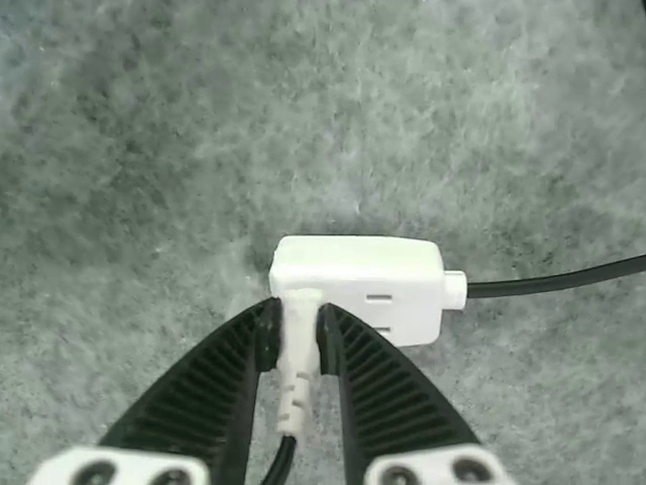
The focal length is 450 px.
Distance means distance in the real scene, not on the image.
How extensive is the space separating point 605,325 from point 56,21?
0.198 metres

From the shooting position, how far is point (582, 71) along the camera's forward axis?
0.443 feet

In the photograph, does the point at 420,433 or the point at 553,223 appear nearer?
the point at 420,433

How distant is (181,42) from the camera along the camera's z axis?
132 millimetres

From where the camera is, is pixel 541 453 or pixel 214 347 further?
pixel 541 453

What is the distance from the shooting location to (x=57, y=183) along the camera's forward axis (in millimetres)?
143

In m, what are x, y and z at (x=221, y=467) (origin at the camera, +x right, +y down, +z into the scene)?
(-0.019, 0.039, 0.079)

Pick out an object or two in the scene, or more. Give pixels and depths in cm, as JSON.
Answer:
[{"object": "outlet socket", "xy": [358, 284], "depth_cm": 13.2}]

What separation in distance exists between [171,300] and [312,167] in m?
0.066

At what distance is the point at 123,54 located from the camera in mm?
133

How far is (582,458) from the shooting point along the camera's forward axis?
17.2cm

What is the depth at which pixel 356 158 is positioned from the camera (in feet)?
0.463

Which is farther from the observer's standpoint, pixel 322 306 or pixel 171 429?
pixel 322 306

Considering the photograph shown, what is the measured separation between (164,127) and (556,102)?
119 millimetres

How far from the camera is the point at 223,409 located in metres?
0.091

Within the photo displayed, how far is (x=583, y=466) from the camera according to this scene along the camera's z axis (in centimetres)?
17.3

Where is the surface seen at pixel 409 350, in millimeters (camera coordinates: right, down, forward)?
(27, 37, 160)

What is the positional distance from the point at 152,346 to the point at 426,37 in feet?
0.437
